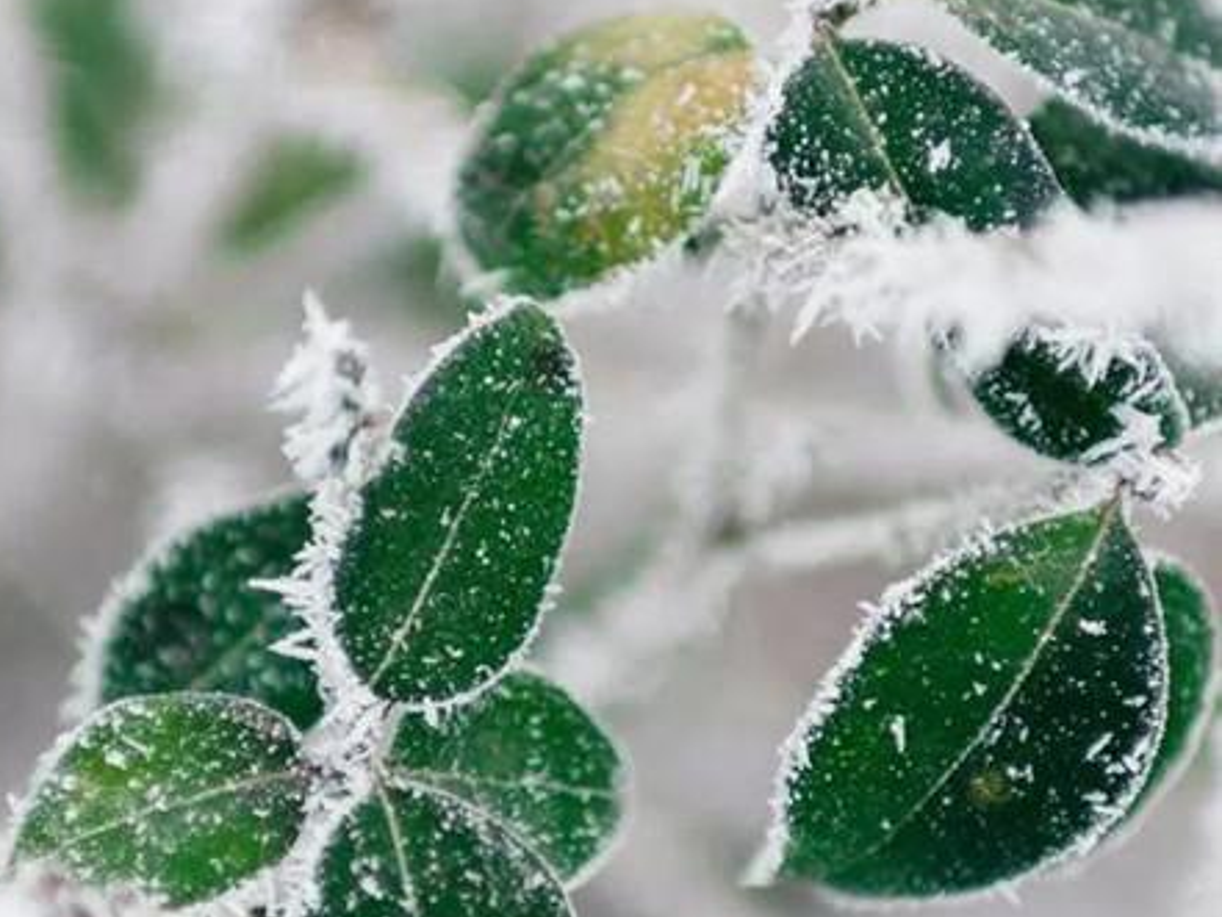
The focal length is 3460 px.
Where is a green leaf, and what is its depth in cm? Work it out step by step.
Position in the image: (982, 718)
Opposite edges: (810, 879), (1145, 563)
Span in the image = √((1145 - 810)² + (879 - 563)²) = 461 px
True span ≈ 3.8 cm
Distance = focal length · true span / span in the image = 3460 · 3.8 / 461 = 28.5 cm
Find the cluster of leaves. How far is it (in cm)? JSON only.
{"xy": [439, 768], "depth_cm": 29.1}
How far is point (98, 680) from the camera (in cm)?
31.5
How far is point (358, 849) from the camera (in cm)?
27.9
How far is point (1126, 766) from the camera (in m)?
0.28
